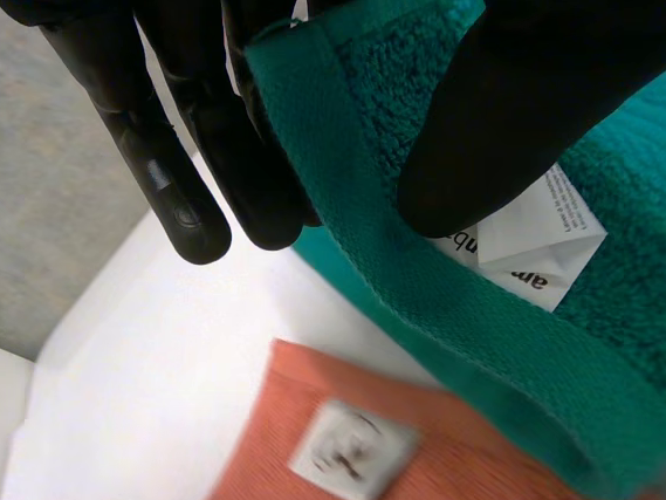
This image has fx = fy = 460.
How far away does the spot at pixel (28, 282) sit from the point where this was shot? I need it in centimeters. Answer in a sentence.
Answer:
Its depth is about 59.1 centimeters.
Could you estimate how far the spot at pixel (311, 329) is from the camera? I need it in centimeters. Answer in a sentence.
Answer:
It's about 24.4 centimeters away.
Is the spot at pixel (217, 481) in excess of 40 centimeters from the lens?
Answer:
no
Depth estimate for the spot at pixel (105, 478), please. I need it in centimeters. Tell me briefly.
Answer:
29.6 centimeters or so.
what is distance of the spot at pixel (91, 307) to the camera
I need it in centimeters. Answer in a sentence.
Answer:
Its depth is about 55.5 centimeters.
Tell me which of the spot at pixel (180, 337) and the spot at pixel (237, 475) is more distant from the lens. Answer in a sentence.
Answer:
The spot at pixel (180, 337) is further away.
